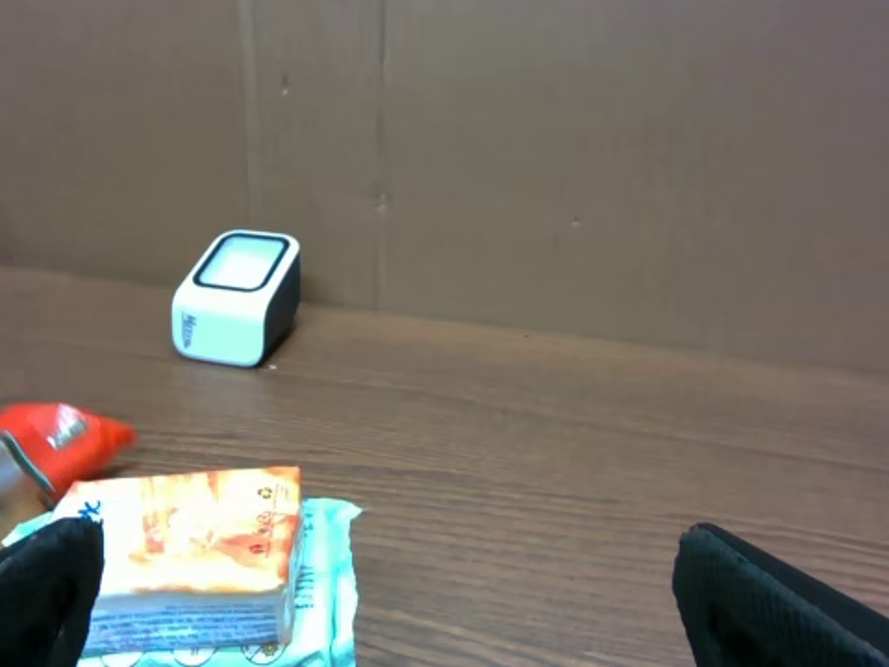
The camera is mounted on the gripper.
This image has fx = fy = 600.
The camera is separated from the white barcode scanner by 52 cm.
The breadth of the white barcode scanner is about 11 cm.
